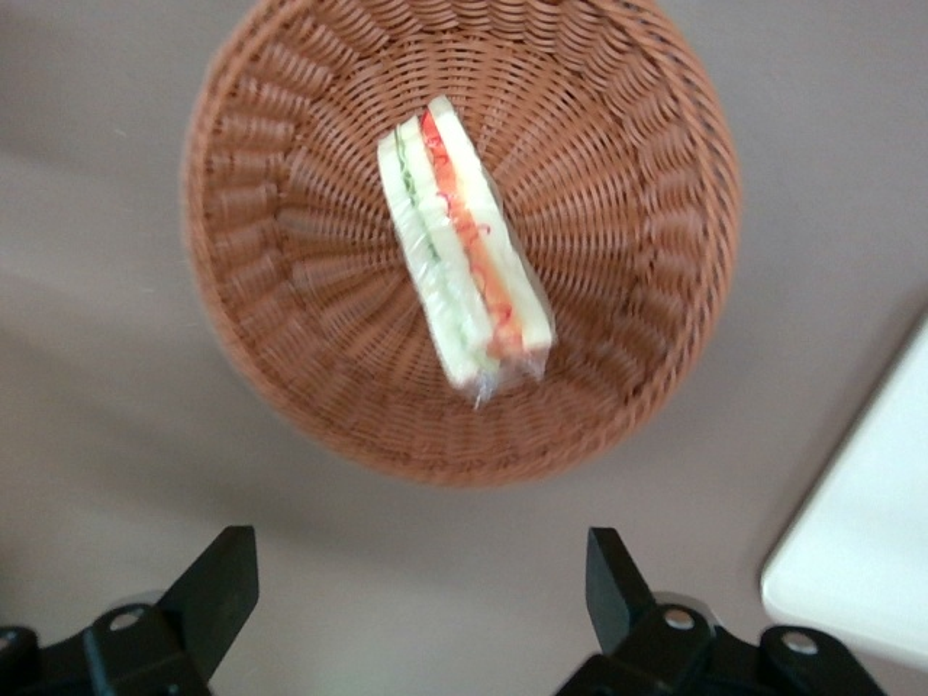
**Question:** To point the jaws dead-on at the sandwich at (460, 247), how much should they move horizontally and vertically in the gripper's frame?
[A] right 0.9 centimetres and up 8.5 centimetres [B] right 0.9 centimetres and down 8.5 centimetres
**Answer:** A

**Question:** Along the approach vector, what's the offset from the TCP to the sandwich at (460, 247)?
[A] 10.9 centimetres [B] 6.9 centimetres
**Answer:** A

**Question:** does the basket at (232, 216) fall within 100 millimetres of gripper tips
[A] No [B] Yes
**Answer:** A

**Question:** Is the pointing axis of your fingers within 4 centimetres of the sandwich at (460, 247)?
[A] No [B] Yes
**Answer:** A

